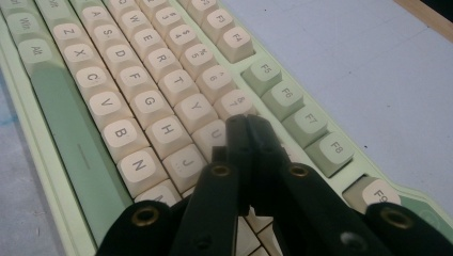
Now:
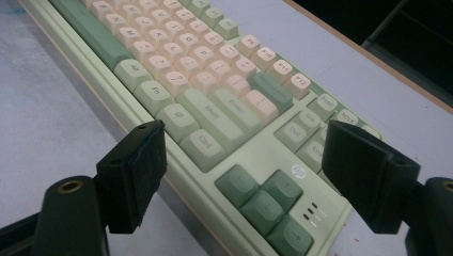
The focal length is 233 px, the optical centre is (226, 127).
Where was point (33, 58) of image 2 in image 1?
[21, 225]
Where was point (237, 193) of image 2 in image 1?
out of view
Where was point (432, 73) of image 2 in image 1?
out of view
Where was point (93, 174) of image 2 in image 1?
out of view
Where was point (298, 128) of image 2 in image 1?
out of view
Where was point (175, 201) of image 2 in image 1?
out of view
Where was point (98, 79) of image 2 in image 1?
out of view
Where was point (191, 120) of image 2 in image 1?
out of view
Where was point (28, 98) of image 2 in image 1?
out of view
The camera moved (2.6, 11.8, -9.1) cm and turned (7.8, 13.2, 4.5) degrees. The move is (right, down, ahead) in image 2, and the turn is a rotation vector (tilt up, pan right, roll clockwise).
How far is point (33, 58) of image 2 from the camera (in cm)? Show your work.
In image 1: (21, 225)
Lens distortion: small
With the camera's turn undone = (21, 225) rotated by (-7.8, -13.2, -4.5) degrees = (-116, 329)
Parallax in y = 329 − 58 = 271 px
Pixels from centre = 329 − 127 = 202 px
Depth = (focal length × move down − pixels from centre × move ahead) / parallax = (233 × 11.8 − 202 × (-9.1)) / 271 = (2749.4 − (-1838.2)) / 271 = 4587.6 / 271 = 16.9 cm
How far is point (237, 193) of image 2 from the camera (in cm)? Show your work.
In image 1: out of view, so can't triangulate
Depth ≈ 12.1 cm
